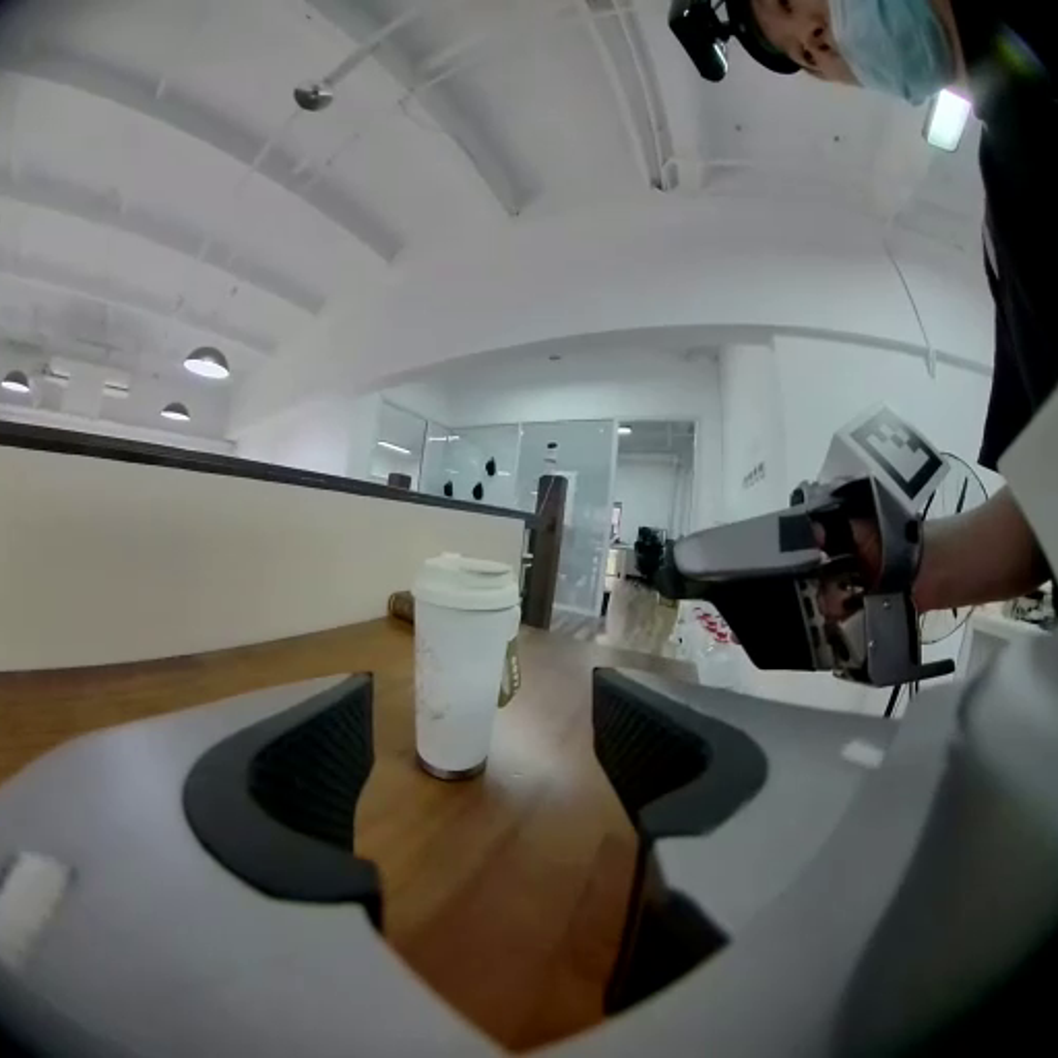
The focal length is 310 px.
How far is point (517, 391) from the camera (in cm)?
395.3
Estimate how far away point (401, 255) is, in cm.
262.8
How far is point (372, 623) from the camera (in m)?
0.591
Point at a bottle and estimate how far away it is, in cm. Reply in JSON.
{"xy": [459, 672], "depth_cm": 22.1}
